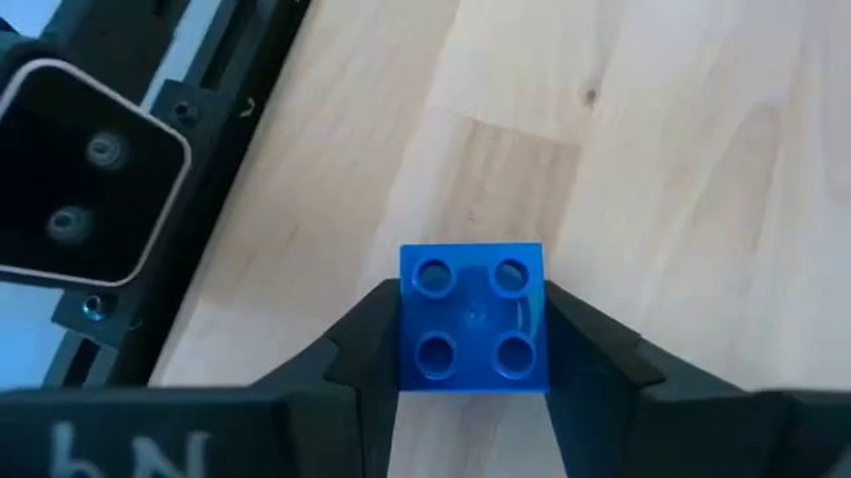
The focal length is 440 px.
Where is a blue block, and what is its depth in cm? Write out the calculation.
Pixel: (471, 284)
Opposite edges: (474, 244), (474, 391)
Size in the image = 391 - 244 = 147 px
True size ≈ 3.2 cm
Depth = focal length · true size / size in the image = 440 · 3.2 / 147 = 9.6 cm
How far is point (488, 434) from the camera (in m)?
0.100
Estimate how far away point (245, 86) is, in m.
0.128
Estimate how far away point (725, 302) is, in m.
0.101
